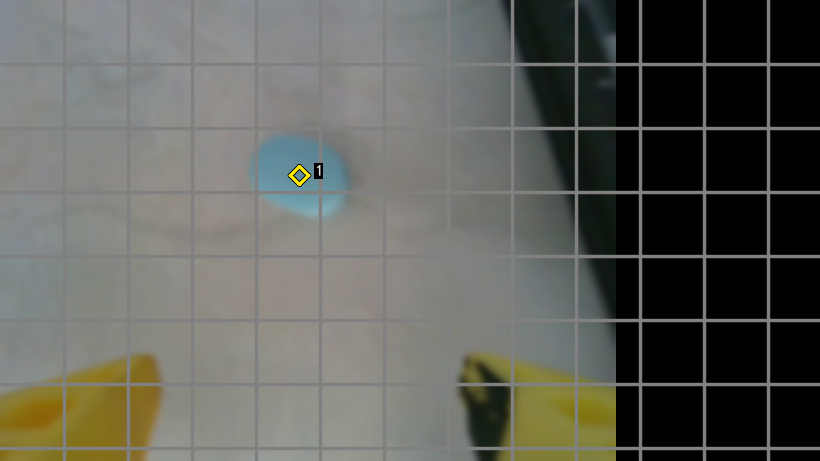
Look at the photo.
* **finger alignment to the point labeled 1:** 0.4 cm to the left, then 0.7 cm up.
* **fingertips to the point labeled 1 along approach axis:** 13.6 cm.
